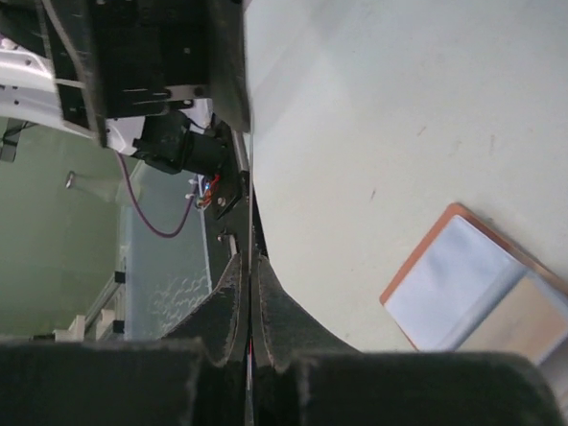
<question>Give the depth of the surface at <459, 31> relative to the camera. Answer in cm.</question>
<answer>Around 36.2cm</answer>
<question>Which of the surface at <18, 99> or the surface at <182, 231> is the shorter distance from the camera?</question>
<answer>The surface at <18, 99></answer>
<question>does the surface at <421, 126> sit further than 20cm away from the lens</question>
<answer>Yes</answer>
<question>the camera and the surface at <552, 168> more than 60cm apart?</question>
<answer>No</answer>
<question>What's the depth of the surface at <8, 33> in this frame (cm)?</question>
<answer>Around 29.2cm</answer>
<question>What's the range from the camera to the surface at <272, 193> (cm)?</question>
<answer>Around 53.6cm</answer>
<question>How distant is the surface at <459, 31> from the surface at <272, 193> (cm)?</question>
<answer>Around 27.2cm</answer>
